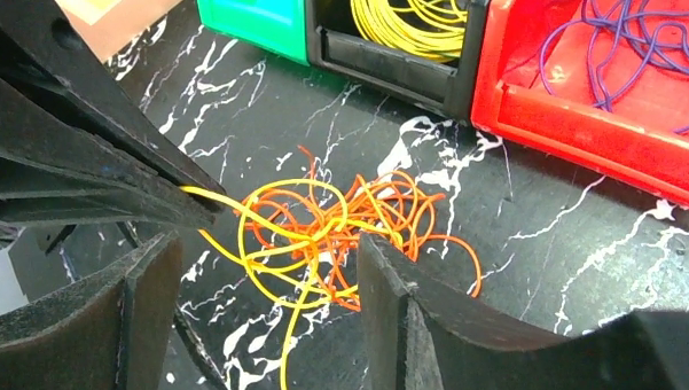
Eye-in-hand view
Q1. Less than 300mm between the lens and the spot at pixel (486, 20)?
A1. yes

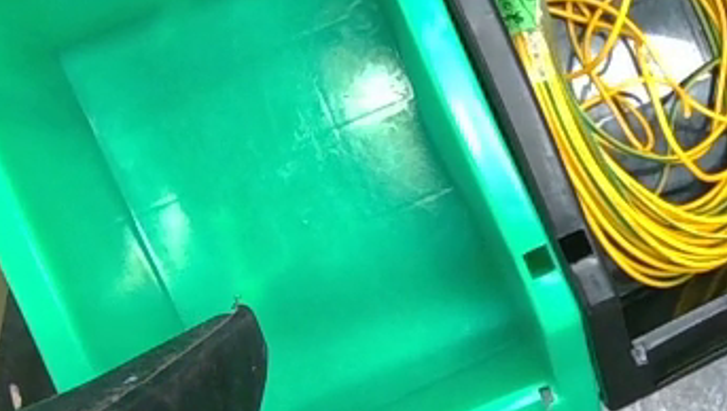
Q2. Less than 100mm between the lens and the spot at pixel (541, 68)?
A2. no

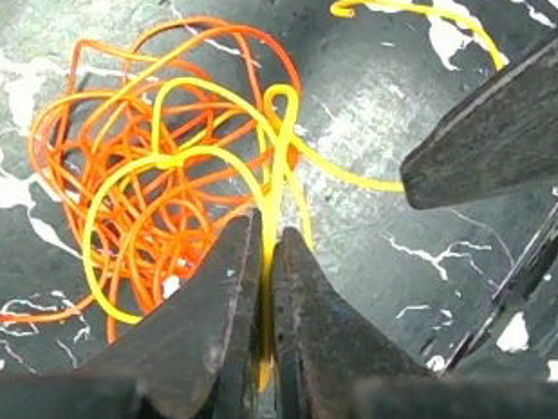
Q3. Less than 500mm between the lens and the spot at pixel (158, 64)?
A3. yes

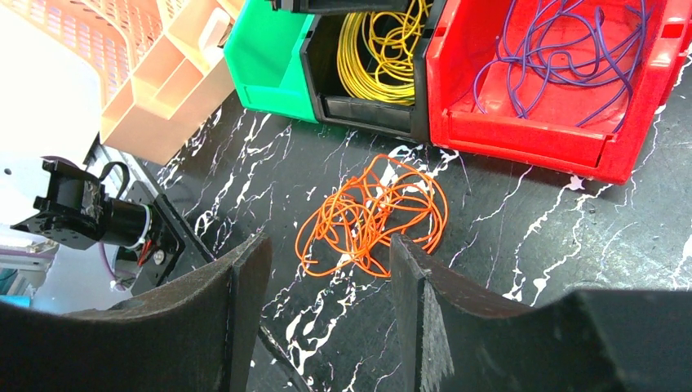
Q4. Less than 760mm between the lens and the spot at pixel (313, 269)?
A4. yes

